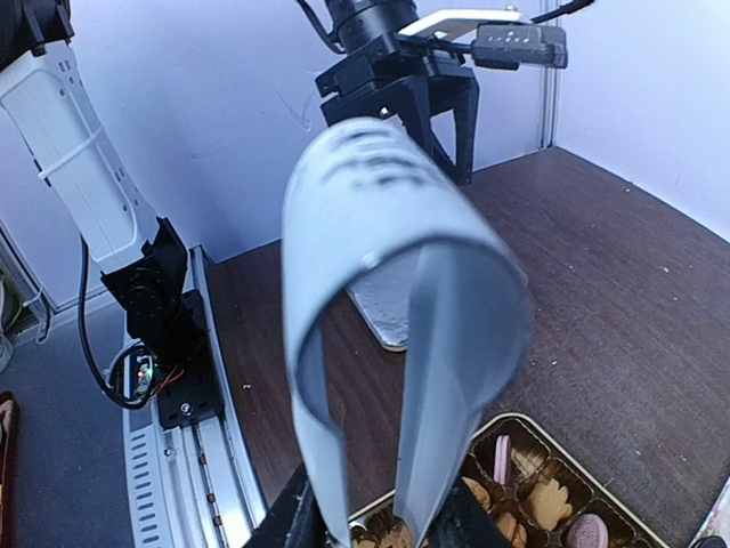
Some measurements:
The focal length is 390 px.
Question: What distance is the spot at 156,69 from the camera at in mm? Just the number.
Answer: 407

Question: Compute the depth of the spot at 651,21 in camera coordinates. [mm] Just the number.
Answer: 418

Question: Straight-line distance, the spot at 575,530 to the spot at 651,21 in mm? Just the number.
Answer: 696

